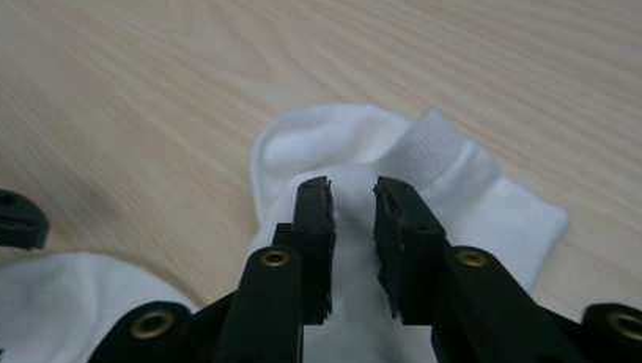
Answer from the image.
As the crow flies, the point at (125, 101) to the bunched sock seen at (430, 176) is 5.5 in.
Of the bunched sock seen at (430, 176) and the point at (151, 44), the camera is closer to the bunched sock seen at (430, 176).
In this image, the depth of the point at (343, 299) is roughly 3.7 in.
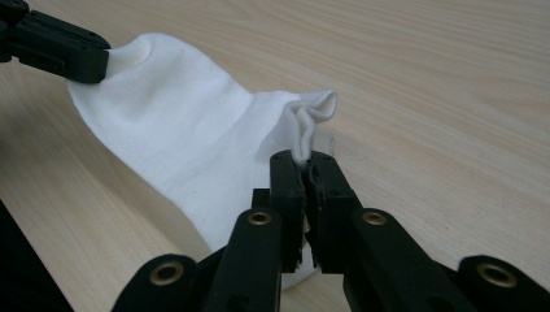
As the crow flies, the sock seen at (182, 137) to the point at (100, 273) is 3.5 in.
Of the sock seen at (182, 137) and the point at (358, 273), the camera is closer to the point at (358, 273).
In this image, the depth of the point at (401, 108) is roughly 7.3 in.
